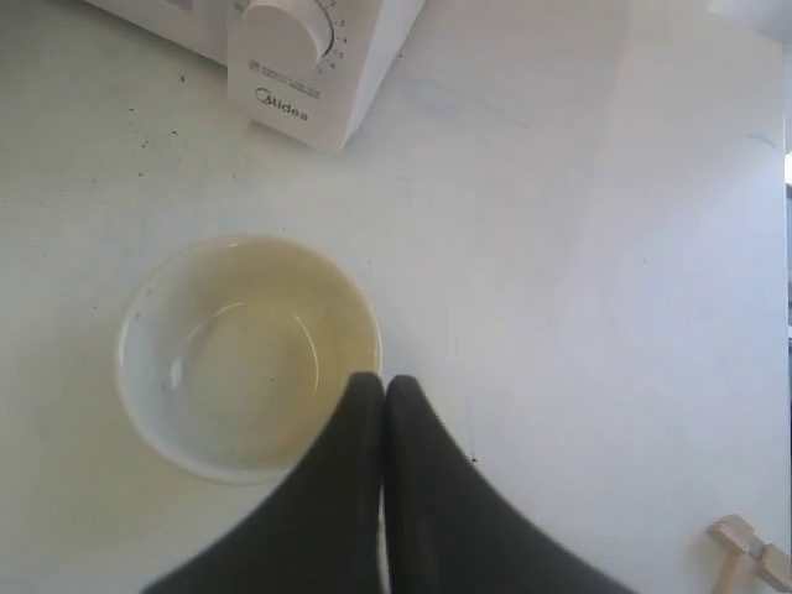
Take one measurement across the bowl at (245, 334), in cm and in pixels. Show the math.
Actual size ≈ 13.1 cm
Edge pixels: (153, 446), (323, 258)
Size in the image = √((323 - 153)² + (446 - 258)²) = 253 px
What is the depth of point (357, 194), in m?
0.45
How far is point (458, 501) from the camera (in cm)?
7.7
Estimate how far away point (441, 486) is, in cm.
8.1
